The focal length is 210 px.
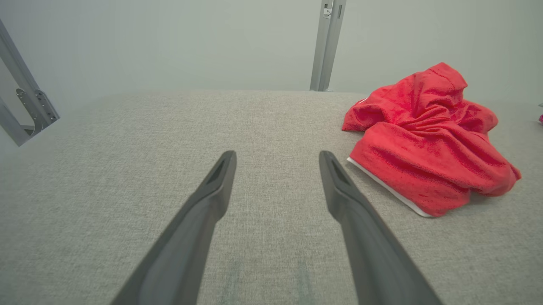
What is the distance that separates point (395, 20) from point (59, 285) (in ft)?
2.840

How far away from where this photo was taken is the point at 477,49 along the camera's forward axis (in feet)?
2.178

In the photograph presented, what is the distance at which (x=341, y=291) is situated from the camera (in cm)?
14.3

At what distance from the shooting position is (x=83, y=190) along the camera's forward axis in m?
0.200

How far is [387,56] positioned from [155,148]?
74.7cm

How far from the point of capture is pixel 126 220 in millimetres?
177

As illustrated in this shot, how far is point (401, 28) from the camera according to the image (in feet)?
2.067

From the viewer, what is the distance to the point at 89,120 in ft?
1.025

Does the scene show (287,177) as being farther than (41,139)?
No

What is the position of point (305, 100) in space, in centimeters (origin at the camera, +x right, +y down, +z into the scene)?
(6.2, -8.2, 37.4)

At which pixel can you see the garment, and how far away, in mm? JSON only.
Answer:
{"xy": [424, 148], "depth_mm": 195}

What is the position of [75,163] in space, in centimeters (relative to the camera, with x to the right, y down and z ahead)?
(-22.6, 2.0, 23.2)

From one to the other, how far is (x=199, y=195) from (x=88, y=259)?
15.3cm

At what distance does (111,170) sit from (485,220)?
0.379m

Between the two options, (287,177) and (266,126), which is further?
(266,126)

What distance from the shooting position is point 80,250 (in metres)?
0.157

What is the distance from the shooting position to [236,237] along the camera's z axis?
0.555 feet

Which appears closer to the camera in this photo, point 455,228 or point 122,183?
point 455,228
